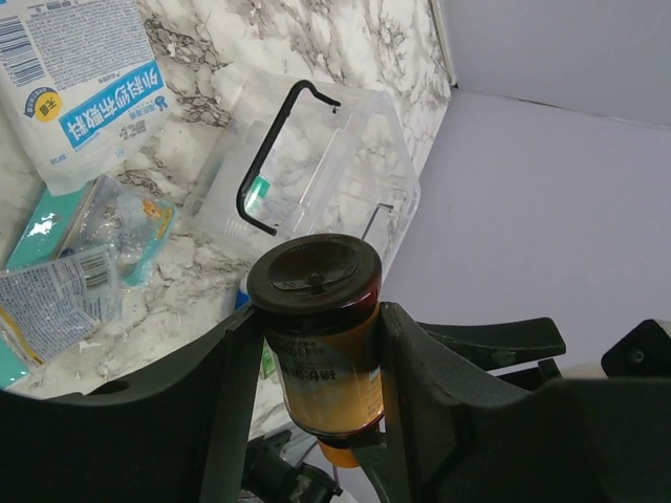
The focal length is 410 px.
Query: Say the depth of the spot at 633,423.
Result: 1.2 in.
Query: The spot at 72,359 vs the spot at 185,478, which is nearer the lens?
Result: The spot at 185,478.
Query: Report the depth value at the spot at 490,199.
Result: 33.4 in.
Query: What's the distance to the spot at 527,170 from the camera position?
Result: 32.7 in.
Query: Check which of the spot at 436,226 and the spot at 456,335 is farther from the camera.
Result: The spot at 436,226.
